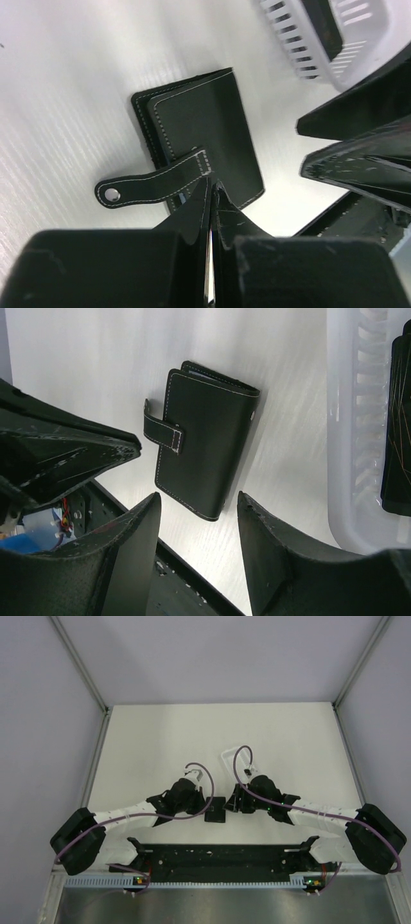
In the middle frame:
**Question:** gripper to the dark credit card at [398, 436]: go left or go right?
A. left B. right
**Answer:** B

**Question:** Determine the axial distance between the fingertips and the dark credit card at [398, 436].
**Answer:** 0.5 cm

